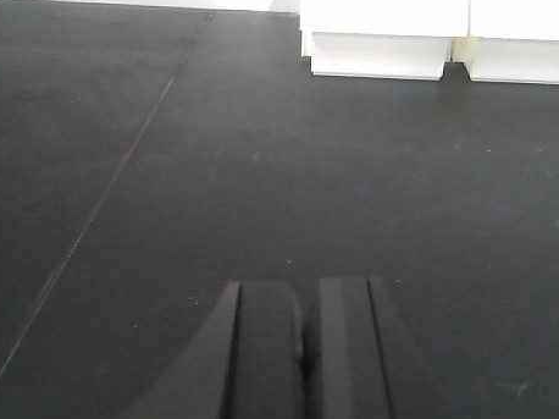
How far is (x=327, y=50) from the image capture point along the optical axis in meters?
0.58

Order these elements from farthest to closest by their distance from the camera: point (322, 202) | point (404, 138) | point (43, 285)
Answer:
point (404, 138), point (322, 202), point (43, 285)

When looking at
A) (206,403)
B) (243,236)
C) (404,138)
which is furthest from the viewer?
(404,138)

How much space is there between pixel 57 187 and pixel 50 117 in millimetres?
114

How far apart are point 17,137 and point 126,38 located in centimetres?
23.6

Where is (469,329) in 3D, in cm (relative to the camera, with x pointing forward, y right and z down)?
(32.0, 10.1, 6.3)

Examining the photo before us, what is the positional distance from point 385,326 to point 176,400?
3.6cm

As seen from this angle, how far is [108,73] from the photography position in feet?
1.94

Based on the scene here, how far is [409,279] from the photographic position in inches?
13.79

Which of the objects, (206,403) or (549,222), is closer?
(206,403)

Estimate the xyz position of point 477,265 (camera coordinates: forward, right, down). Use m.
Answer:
(0.361, 0.120, 0.034)

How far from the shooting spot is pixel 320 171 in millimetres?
444

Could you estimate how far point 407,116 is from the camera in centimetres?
52.1

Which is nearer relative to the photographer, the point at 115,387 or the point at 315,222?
the point at 115,387

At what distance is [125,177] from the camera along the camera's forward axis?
1.429 ft

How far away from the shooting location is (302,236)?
1.252 feet

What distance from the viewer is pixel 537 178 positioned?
44.0 cm

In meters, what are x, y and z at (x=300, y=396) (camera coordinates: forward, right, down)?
(0.085, 0.003, 0.026)

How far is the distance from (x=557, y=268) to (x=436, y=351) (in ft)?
0.35

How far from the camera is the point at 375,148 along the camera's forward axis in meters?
0.47

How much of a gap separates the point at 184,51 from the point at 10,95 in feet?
0.60

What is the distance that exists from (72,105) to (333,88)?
236mm

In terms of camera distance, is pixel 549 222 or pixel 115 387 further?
pixel 549 222
